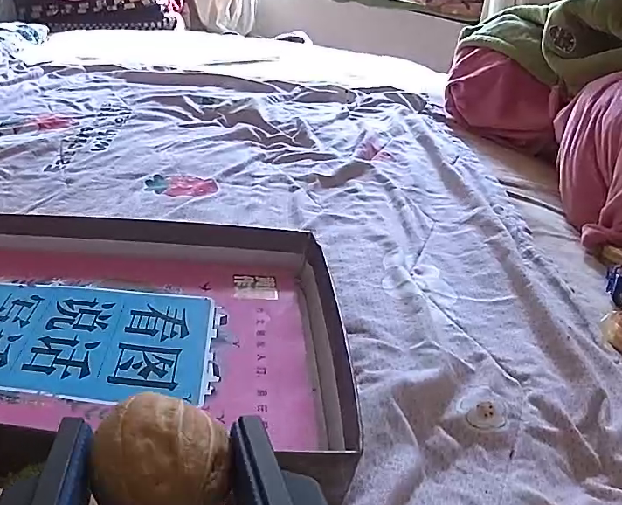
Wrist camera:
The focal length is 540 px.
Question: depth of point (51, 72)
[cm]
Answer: Point (51, 72) sits about 88.5 cm away.

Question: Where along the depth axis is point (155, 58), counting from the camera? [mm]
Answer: Point (155, 58) sits about 1095 mm away.

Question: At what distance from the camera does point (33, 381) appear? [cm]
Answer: Around 25.1 cm.

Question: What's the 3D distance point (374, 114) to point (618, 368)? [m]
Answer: It comes to 0.646 m.

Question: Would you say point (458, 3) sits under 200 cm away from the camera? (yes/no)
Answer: no

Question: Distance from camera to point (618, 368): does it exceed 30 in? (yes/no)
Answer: no

